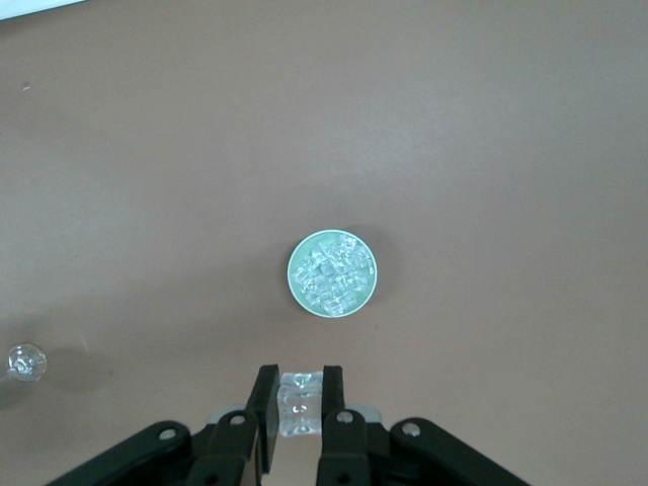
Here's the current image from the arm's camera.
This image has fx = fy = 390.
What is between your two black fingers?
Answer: A clear, ice-like block is between the fingers.
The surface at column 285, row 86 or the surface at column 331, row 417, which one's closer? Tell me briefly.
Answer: The surface at column 331, row 417, it seems.
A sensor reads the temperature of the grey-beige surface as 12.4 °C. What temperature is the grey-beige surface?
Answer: The grey-beige surface is at 12.4 °C.
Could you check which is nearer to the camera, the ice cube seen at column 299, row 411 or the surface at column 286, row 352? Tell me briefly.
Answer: The ice cube seen at column 299, row 411 is closer to the camera.
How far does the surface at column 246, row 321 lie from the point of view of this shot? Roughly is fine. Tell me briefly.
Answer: The surface at column 246, row 321 sits about 26 inches away.
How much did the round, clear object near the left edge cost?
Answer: Can't tell from the photo.
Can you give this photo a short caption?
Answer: Robot gripper near a bowl of clear cubes
